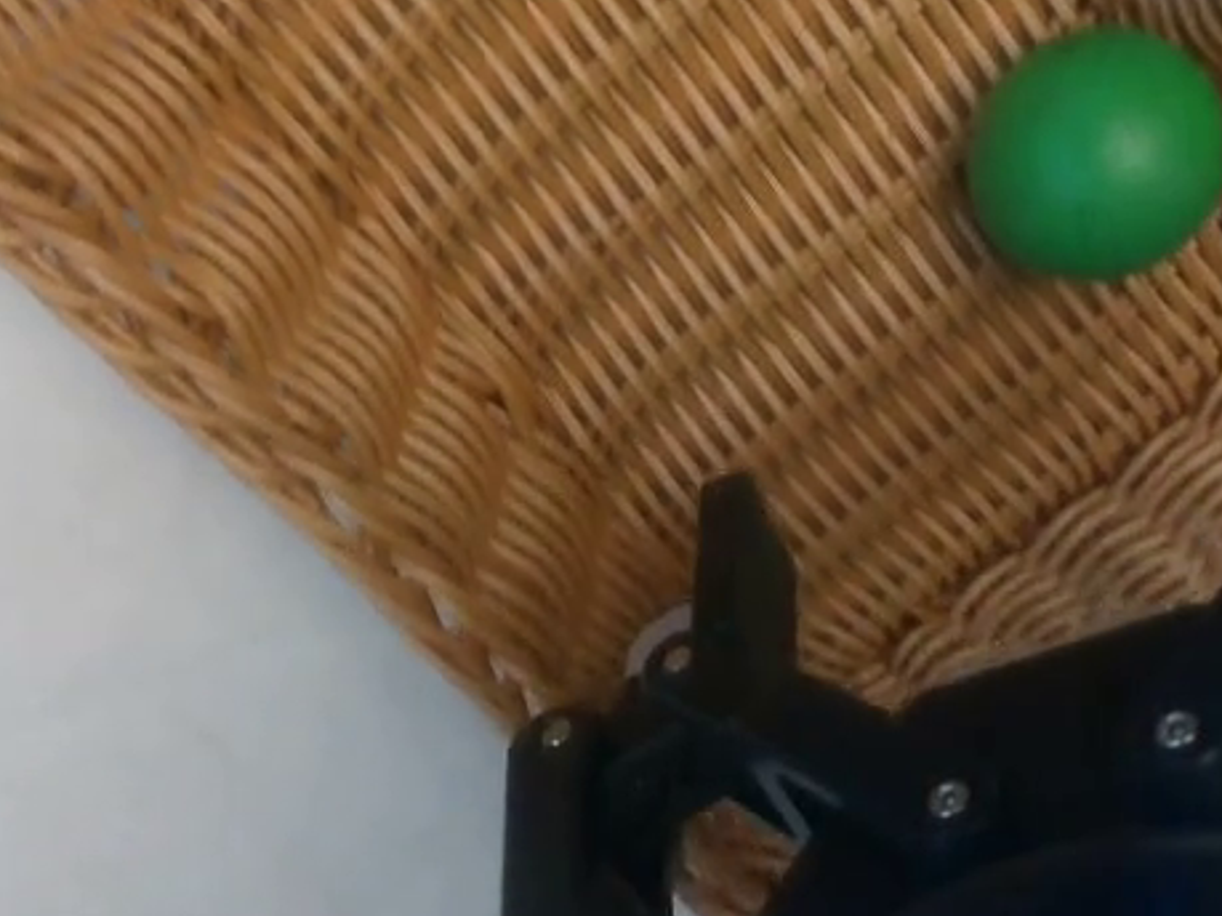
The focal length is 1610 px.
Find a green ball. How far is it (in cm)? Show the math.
Position in the image: (1100, 139)
Edge pixels: (1098, 30), (1098, 278)
Size in the image = 278 - 30 = 248 px
Physical size ≈ 4.2 cm
Depth = focal length × physical size / size in the image = 1610 × 4.2 / 248 = 27.3 cm
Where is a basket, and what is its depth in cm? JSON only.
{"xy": [496, 251], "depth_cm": 30.5}
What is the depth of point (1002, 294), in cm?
32.2
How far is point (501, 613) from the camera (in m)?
0.291
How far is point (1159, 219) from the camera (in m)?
0.289
